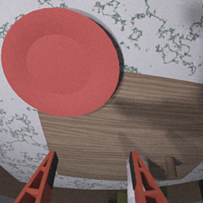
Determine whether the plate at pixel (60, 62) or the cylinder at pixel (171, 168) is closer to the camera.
the plate
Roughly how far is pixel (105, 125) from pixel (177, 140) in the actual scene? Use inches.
6.9 in
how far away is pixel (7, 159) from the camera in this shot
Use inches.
18.5 in
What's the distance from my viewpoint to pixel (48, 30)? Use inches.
7.3 in
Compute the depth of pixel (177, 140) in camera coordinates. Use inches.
13.2 in
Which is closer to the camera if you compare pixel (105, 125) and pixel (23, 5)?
pixel (23, 5)
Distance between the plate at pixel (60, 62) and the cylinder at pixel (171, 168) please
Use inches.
14.0 in
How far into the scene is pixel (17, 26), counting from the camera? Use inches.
6.7 in
